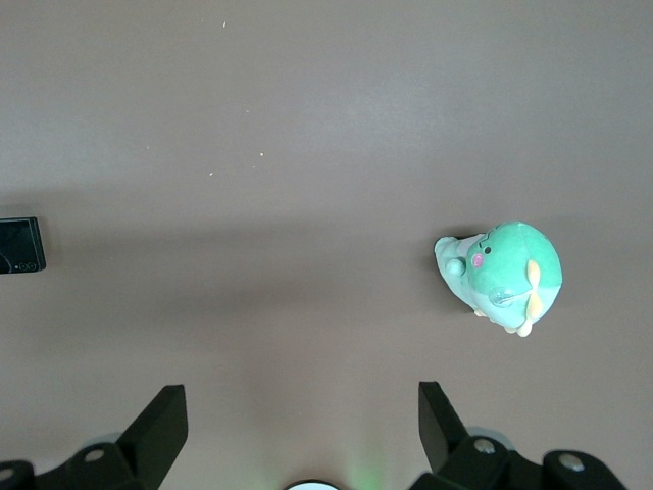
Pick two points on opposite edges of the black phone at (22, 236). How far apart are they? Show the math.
Physical size: about 8.6 cm
Edge pixels: (22, 217), (22, 273)
Apparent size = 273 - 217 = 56 px
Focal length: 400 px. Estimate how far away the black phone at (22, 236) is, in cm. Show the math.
Distance = focal length * physical size / apparent size = 400 * 8.6 / 56 = 61.4 cm
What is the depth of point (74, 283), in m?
0.619
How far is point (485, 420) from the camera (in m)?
0.668
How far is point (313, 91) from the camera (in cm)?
55.9
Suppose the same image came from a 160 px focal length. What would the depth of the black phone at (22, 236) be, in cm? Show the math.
Distance = focal length * physical size / apparent size = 160 * 8.6 / 56 = 24.6 cm
